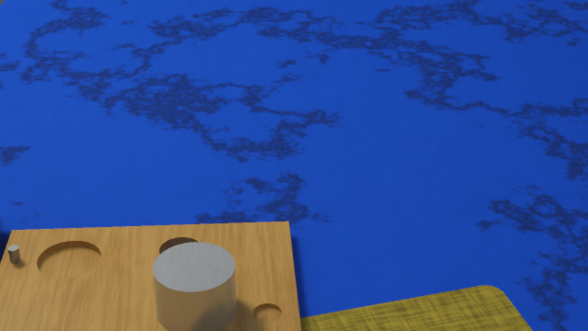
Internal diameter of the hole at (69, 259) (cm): 4.2cm
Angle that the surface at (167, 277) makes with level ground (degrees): 0°
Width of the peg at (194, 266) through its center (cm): 4.9cm
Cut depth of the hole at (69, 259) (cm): 0.5cm
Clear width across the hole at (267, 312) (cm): 1.8cm
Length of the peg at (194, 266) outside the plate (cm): 3.4cm
